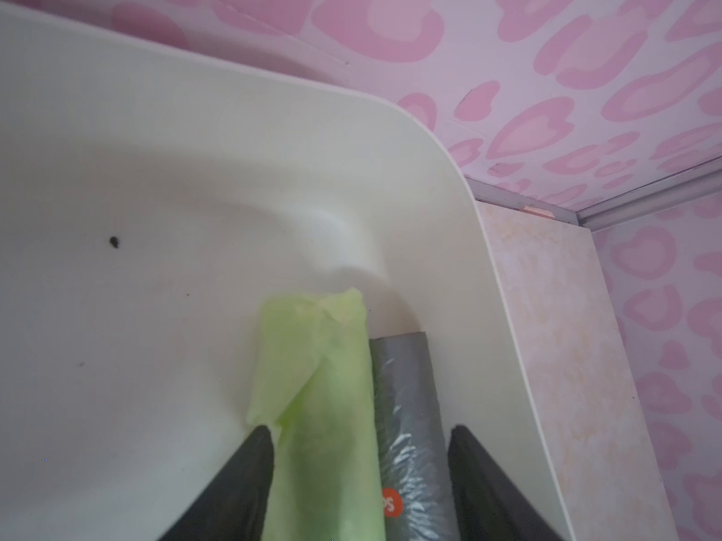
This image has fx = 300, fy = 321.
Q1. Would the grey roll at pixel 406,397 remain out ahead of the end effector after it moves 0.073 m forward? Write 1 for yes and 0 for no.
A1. 0

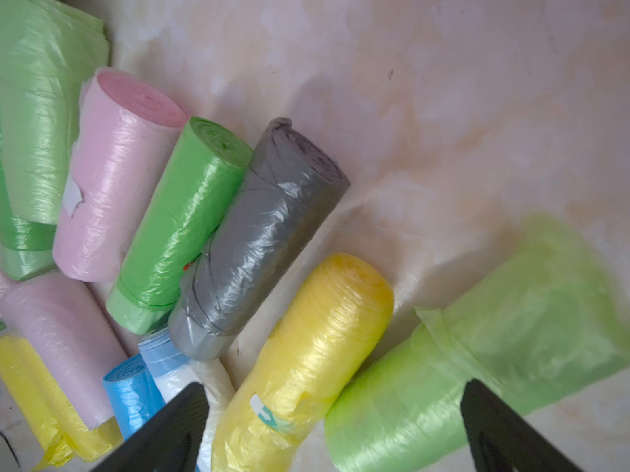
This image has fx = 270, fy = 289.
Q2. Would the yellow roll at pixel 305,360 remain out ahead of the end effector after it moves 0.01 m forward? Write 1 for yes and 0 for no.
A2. 1

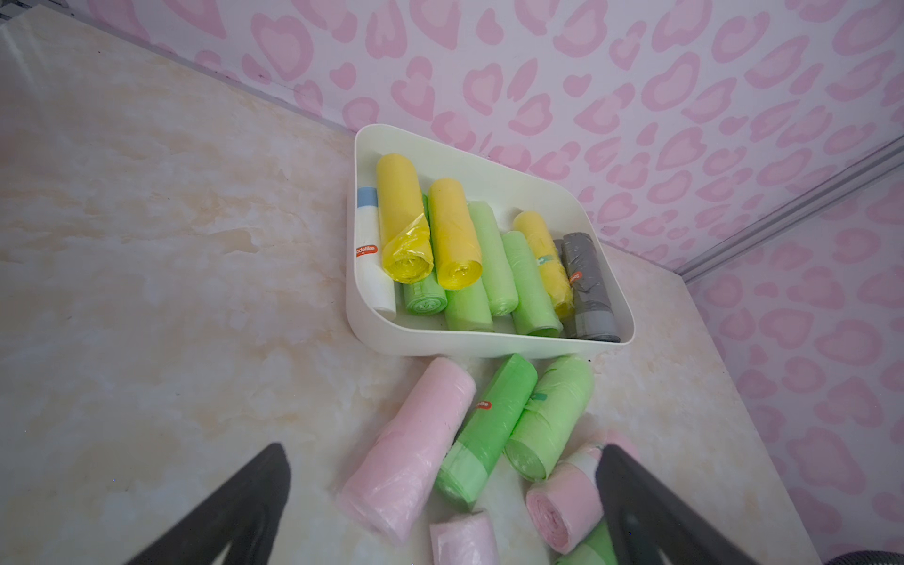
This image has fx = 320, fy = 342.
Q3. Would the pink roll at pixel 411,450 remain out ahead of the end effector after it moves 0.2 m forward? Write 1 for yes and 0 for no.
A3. 0

